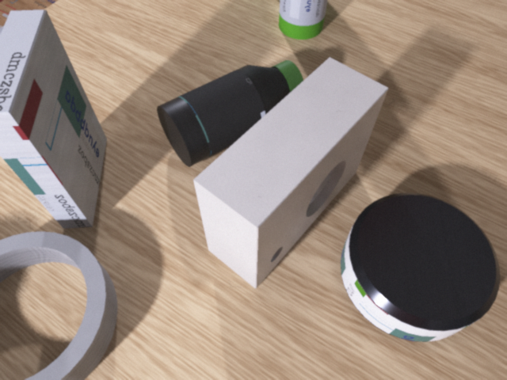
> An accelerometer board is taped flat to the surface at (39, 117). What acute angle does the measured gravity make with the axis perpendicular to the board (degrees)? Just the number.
90
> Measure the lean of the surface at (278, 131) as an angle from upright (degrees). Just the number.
90
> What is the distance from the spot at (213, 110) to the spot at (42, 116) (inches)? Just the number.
4
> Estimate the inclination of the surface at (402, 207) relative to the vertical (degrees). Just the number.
90
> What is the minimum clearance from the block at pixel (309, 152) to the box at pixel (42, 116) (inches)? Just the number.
3
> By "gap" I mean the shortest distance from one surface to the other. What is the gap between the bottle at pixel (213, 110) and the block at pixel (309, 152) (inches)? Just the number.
1
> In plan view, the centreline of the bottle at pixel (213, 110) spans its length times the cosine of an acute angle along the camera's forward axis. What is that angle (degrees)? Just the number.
55
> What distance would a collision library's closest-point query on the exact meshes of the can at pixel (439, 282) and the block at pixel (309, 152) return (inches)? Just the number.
1
